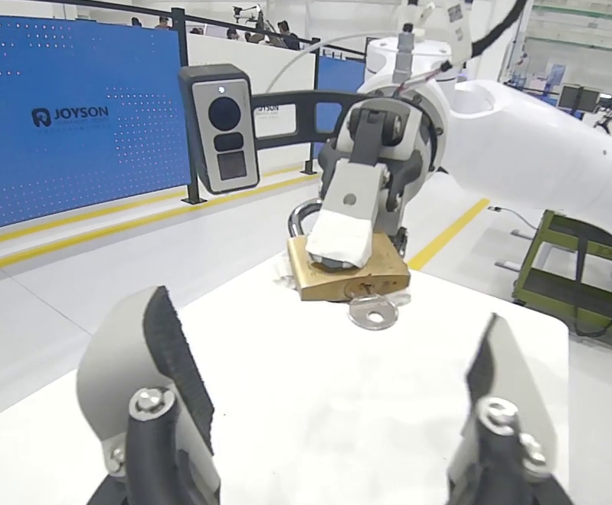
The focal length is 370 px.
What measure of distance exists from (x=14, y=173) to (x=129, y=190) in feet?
2.017

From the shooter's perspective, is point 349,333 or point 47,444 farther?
point 349,333

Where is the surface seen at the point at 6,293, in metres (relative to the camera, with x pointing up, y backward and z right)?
(-0.172, -1.627, -1.291)

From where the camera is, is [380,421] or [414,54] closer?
[414,54]

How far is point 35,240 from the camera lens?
2.053m

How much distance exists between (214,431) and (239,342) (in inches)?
6.18

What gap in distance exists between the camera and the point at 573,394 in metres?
1.286

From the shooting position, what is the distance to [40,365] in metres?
1.280

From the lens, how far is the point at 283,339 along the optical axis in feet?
1.817

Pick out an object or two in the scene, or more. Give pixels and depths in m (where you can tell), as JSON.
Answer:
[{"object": "shackle", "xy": [299, 217]}, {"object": "keyhole", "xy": [361, 287], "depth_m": 0.141}]

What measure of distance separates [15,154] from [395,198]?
2258 millimetres

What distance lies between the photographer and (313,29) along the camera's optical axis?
19.334ft

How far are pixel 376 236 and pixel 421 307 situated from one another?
0.550m

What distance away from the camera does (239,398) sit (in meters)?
0.444

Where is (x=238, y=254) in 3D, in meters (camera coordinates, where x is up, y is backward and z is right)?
(-0.017, -2.148, -0.381)

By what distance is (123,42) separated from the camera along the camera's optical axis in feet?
7.032

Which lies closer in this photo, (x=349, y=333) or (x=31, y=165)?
(x=349, y=333)

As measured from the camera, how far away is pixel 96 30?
6.631ft
